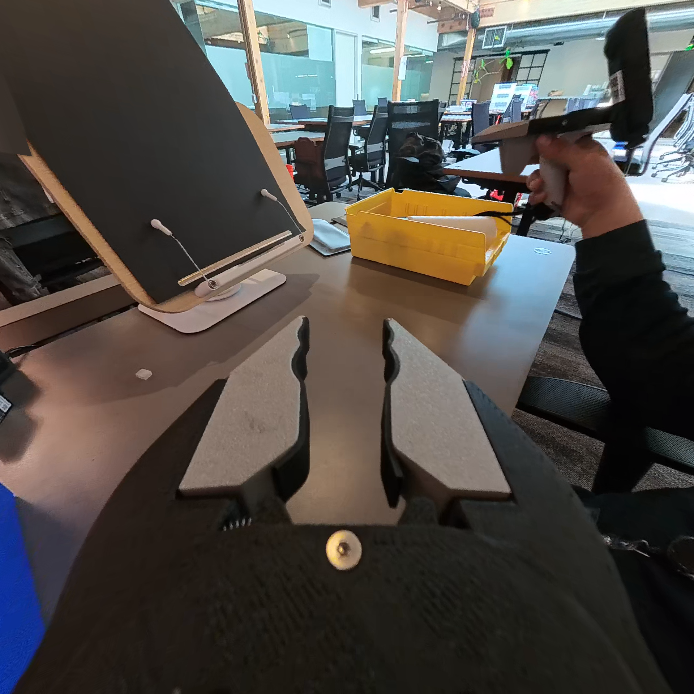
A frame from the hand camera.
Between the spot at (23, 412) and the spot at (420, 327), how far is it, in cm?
50.9 centimetres

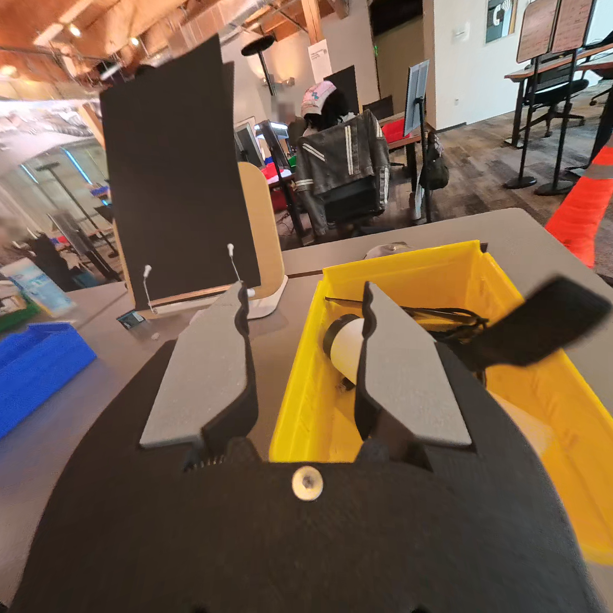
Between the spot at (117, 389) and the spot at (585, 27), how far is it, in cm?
293.1 centimetres

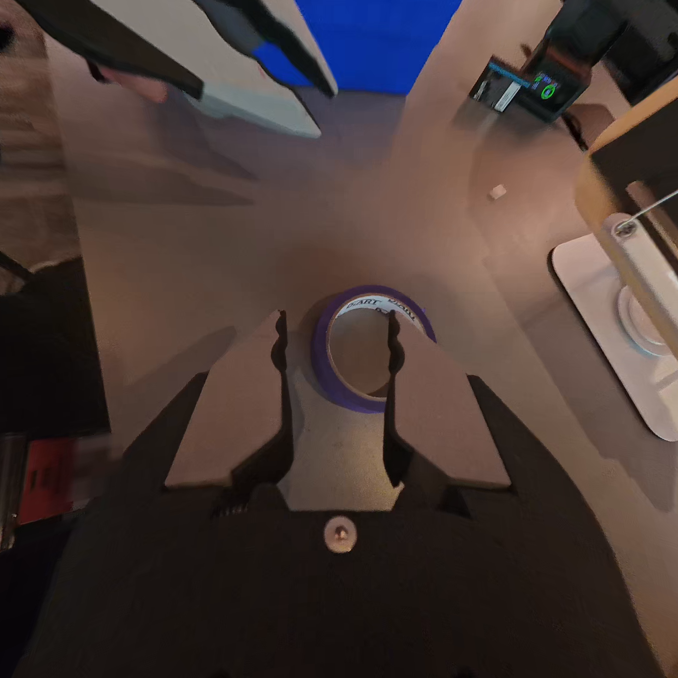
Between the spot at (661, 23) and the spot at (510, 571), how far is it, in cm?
178.9 centimetres

